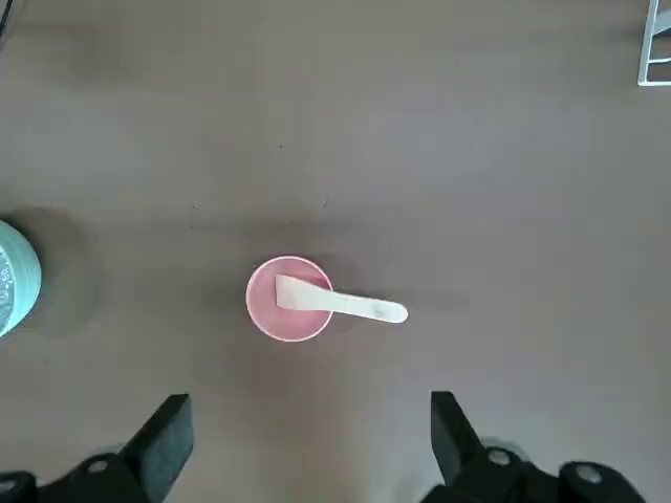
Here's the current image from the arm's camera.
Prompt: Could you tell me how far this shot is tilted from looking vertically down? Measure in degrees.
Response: 11

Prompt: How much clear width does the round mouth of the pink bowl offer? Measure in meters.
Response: 0.106

